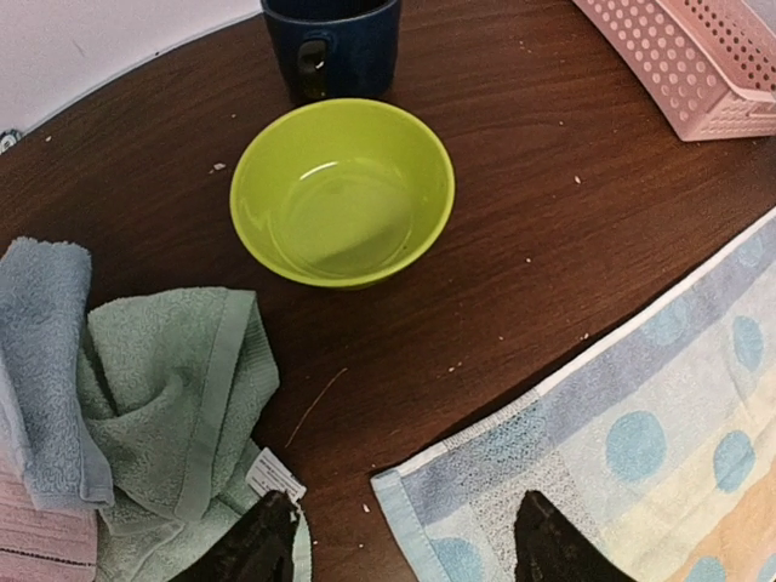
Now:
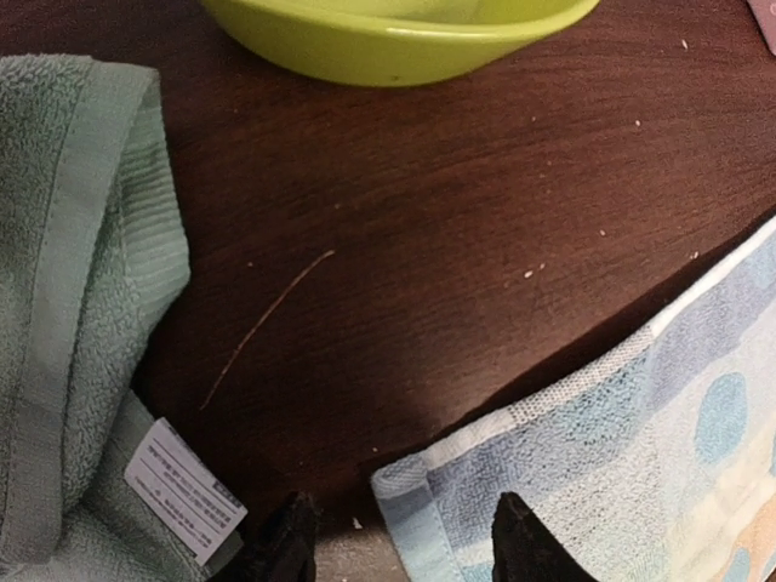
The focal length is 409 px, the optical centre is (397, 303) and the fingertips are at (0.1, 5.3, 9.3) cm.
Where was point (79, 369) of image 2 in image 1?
[226, 425]
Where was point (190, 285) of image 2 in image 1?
[280, 388]
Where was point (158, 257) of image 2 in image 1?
[264, 374]
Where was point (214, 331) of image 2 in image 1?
[291, 409]
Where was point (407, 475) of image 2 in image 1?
[389, 479]
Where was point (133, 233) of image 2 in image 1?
[252, 364]
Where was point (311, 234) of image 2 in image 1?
[335, 361]
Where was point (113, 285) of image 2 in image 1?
[244, 387]
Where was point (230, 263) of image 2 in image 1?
[298, 377]
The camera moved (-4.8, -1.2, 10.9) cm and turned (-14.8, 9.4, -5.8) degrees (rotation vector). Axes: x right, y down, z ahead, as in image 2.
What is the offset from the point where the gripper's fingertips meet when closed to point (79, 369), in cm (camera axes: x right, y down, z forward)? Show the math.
In image 1: (226, 425)
Lens distortion: too large to triangulate
Estimated depth ≈ 7.7 cm
Right of the camera ≈ -7.6 cm
Down from the camera ≈ 1.6 cm
From the fingertips = (right, down, depth) − fingertips = (-7.6, 1.6, 7.7) − (0.1, 5.3, 9.3) = (-7.7, -3.7, -1.6) cm
Would closing now pinch that exact spot? no
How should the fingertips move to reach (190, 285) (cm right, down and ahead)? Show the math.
In image 1: (280, 388)
Lens distortion: too large to triangulate
Estimated depth ≈ 9.7 cm
Right of the camera ≈ -5.4 cm
Down from the camera ≈ -0.5 cm
From the fingertips = (right, down, depth) − fingertips = (-5.4, -0.5, 9.7) − (0.1, 5.3, 9.3) = (-5.5, -5.8, 0.4) cm
Would closing now pinch that exact spot? no
